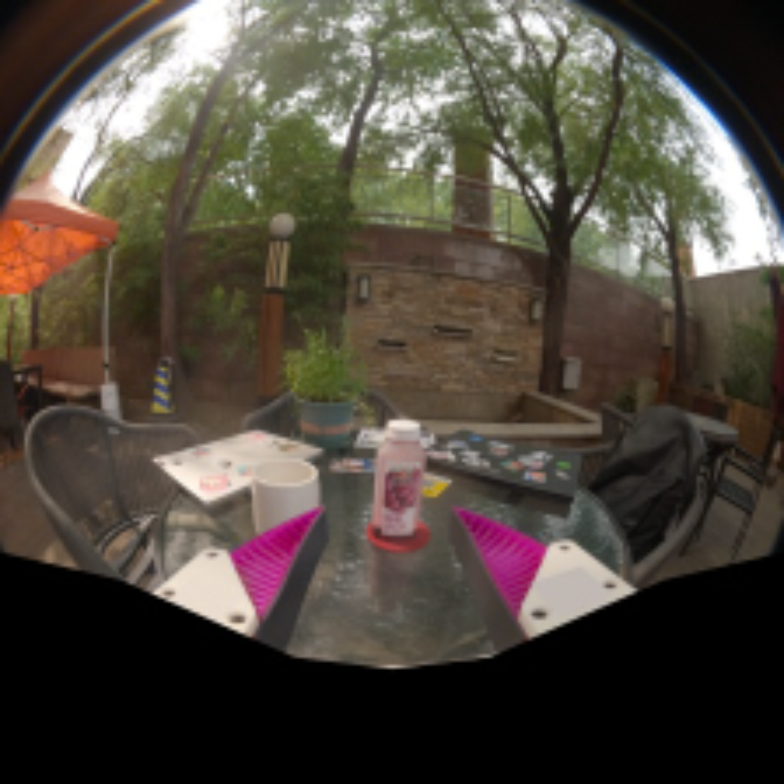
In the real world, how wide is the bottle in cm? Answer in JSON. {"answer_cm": 5.6}
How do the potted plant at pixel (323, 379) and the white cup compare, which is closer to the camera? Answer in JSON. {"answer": "white cup"}
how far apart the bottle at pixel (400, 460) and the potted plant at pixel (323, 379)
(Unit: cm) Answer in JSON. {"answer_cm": 37.6}
